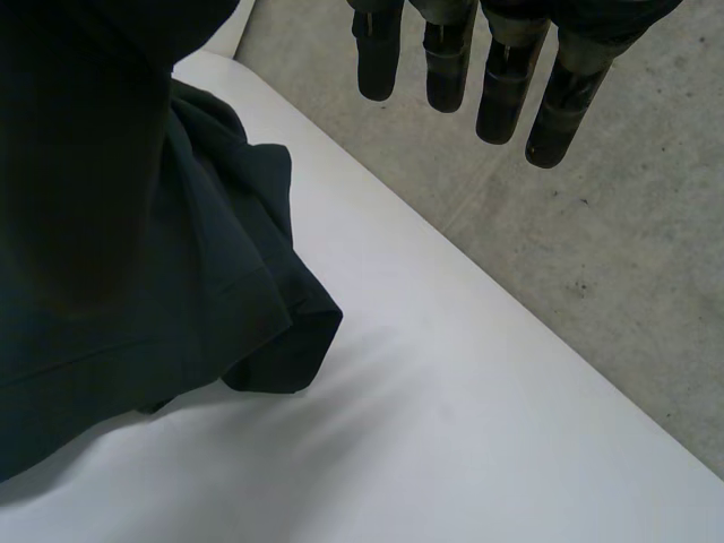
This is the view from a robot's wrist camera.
Operator: Which is nearer to us in this shot, the spot at pixel (181,449) or the spot at pixel (424,123)?
Robot: spot at pixel (181,449)
Operator: what's the real distance the spot at pixel (671,177) to the spot at pixel (356,129)
I need it in inches. Roughly is fine.
Robot: 19
Operator: What's the camera-distance offset of the spot at pixel (671,177) beyond the spot at pixel (480,497) in inches? Roughly is fine.
Robot: 9
Operator: i need the depth for the spot at pixel (671,444)
I need it in inches. Roughly is fine.
Robot: 22
Operator: camera to the spot at pixel (356,129) distance pls
I need it in inches. Roughly is fine.
Robot: 31
Operator: Range to the spot at pixel (669,19) in inches? Roughly is fine.
Robot: 21
